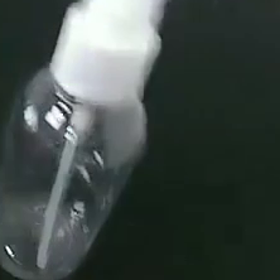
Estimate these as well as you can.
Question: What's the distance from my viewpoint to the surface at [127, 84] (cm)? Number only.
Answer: 14.1

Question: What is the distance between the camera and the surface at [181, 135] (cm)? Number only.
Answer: 28.2

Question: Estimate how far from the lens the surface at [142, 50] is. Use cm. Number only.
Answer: 13.7

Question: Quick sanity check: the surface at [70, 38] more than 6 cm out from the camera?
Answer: yes

